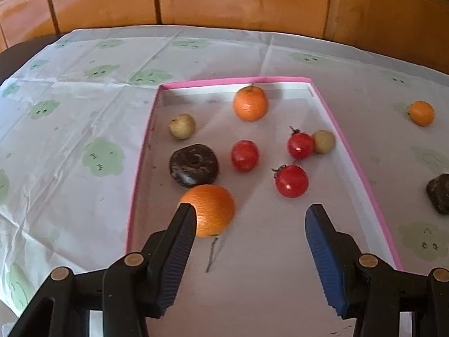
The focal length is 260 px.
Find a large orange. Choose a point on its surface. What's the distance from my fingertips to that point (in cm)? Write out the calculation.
Where the fingertips would meet: at (249, 208), depth ≈ 13.1 cm
Large orange: at (209, 209), depth ≈ 17.1 cm
Forward = object depth − fingertip depth = 17.1 − 13.1 = 4.0 cm
Right of the fingertips ≈ -2.7 cm
Down from the fingertips ≈ 1.2 cm
Distance = √(forward² + right² + down²) = √(4.0² + (-2.7)² + 1.2²) = 5.0 cm
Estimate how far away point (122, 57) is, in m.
0.409
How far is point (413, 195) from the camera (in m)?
0.232
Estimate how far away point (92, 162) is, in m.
0.244
